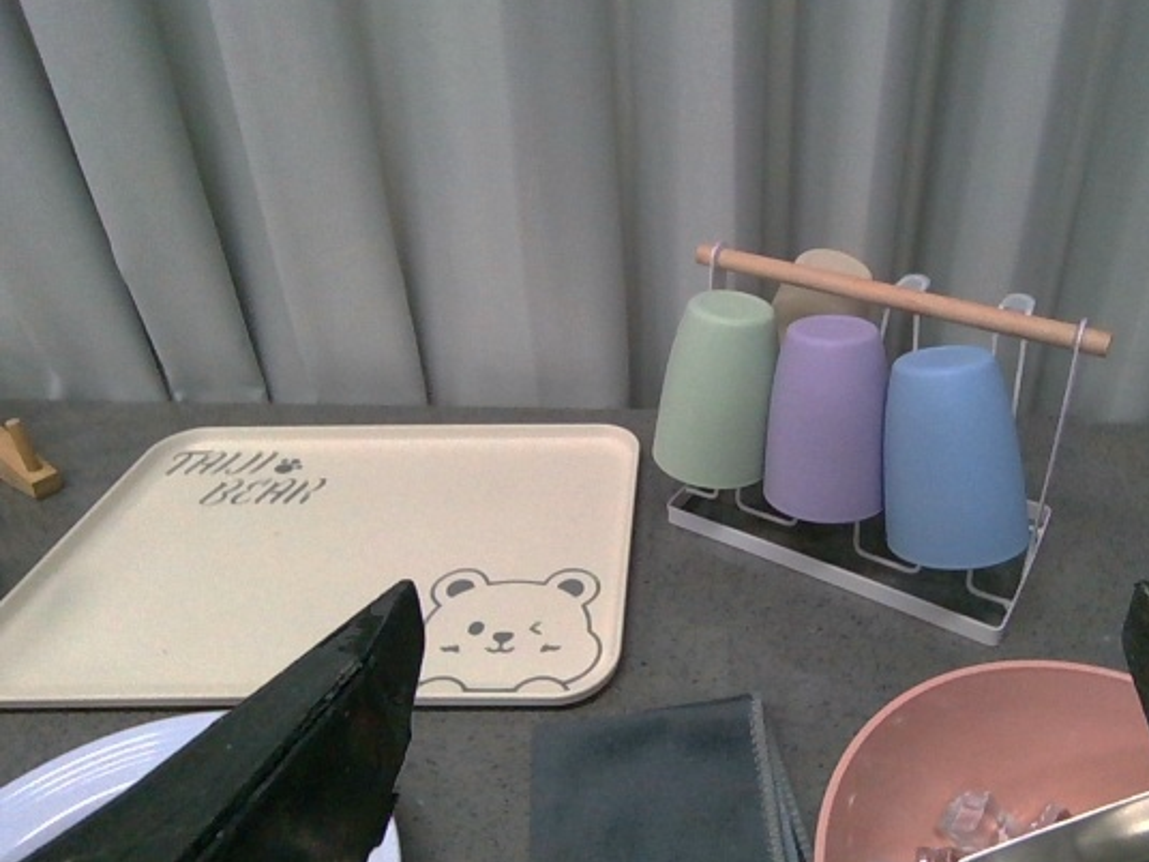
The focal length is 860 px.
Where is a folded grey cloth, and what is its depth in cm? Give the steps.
Location: (654, 811)
Edges: (530, 805), (796, 805)
Size in the image = 796 - 530 = 266 px
True size ≈ 12.4 cm
Depth = focal length × true size / size in the image = 860 × 12.4 / 266 = 40.1 cm
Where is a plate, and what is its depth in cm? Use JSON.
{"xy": [91, 783], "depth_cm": 39.2}
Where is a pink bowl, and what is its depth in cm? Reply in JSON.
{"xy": [1010, 790], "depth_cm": 36.4}
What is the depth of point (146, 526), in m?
0.594
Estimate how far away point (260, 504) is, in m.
0.614
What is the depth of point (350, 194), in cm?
63.6
